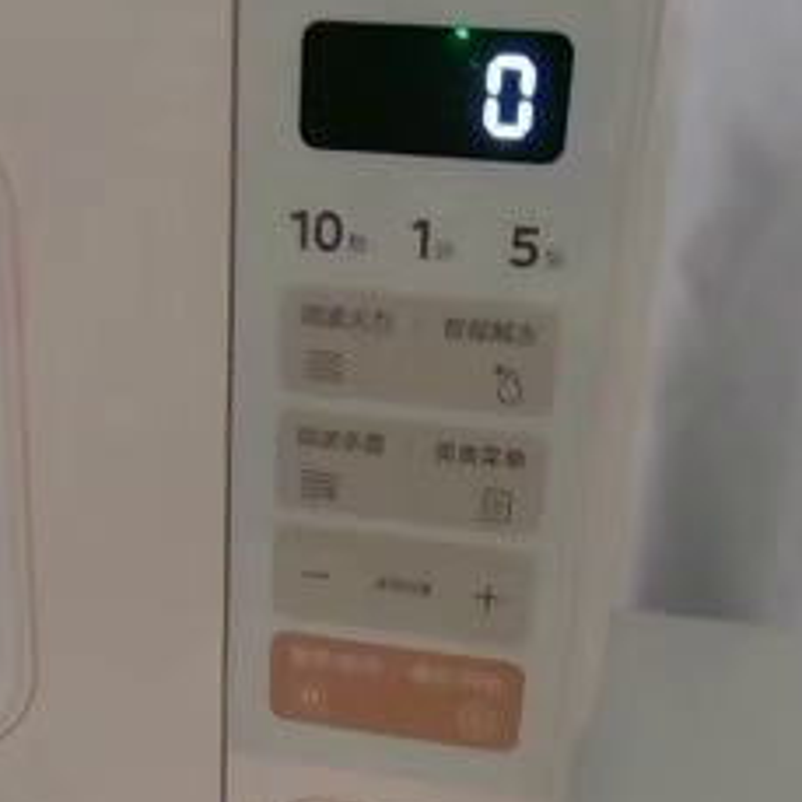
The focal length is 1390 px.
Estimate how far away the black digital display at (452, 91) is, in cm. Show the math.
True size ≈ 5.1 cm
Opposite edges: (304, 82), (570, 99)
Size in pixels = √((570 − 304)² + (99 − 82)²) = 267 px
Distance = focal length × true size / size in pixels = 1390 × 5.1 / 267 = 26.6 cm
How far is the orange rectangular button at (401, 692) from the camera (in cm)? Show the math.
True size ≈ 5.7 cm
Opposite edges: (272, 675), (519, 709)
Size in pixels = √((519 − 272)² + (709 − 675)²) = 249 px
Distance = focal length × true size / size in pixels = 1390 × 5.7 / 249 = 31.8 cm
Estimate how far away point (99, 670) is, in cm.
33.5
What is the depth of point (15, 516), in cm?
32.5
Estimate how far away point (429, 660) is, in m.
0.311
